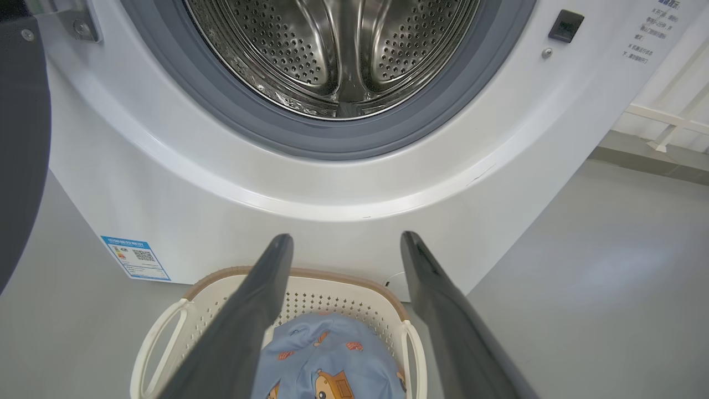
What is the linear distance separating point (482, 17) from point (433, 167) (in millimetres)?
147

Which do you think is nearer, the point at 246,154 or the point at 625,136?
the point at 246,154

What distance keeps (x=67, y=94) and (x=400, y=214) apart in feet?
1.15

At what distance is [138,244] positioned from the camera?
0.37m

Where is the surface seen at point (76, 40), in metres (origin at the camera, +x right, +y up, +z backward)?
(-0.231, 0.130, -0.212)

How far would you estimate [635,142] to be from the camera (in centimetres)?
126.3

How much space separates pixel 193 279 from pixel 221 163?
0.24 m

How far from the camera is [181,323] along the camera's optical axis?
0.32 meters

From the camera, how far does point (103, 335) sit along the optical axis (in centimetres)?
38.7

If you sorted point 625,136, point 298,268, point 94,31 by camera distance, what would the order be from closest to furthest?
point 94,31, point 298,268, point 625,136

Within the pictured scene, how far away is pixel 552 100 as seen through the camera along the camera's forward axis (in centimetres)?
24.9

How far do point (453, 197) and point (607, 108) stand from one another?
0.16 metres

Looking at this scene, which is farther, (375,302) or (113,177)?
(375,302)

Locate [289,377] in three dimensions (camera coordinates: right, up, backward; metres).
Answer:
(-0.072, -0.204, -0.305)

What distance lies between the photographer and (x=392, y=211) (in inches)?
13.25

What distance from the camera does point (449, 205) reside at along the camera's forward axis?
328 millimetres

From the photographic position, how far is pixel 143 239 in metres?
0.37

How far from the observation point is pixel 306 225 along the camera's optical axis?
1.145 ft

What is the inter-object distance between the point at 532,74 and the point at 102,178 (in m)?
0.45

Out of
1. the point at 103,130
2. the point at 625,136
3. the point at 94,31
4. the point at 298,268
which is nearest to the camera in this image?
the point at 94,31

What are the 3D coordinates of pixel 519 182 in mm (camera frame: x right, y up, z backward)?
(186, 15, -305)

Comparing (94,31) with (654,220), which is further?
(654,220)

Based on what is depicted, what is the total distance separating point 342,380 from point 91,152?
13.96 inches
